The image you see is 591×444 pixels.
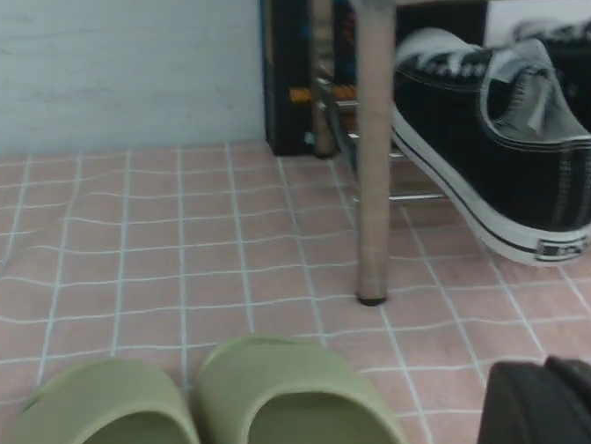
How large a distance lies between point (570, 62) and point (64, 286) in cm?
39.1

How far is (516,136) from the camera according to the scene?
0.52m

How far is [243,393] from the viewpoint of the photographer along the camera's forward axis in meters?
0.41

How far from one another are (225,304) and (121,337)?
0.08 metres

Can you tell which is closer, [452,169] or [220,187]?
[452,169]

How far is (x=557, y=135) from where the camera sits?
0.52 meters

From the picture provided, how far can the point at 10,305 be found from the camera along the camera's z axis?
57.4 centimetres

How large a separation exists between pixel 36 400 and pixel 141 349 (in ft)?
0.29

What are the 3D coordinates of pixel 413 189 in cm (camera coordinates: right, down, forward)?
(10.2, -2.8, 70.0)

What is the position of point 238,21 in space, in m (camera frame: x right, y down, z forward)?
(-0.053, -0.188, 0.744)

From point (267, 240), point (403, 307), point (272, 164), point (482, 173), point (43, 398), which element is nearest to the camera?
point (43, 398)

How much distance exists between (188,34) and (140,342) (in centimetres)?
32.9

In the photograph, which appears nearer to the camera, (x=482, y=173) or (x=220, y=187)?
(x=482, y=173)

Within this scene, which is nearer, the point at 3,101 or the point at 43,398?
the point at 43,398

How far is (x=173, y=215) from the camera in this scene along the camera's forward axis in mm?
681

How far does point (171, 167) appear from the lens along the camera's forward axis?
75.3cm

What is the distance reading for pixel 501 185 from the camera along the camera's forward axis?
0.49 m

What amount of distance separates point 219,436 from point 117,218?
1.054 feet

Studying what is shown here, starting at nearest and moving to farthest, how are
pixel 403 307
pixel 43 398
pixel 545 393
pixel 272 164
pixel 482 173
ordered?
pixel 545 393 → pixel 43 398 → pixel 482 173 → pixel 403 307 → pixel 272 164

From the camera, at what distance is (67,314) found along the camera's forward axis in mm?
571

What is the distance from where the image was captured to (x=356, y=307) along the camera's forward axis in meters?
0.58

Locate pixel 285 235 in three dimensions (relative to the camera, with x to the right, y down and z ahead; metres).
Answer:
(-0.008, 0.011, 0.654)

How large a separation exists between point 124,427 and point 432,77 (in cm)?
31.5
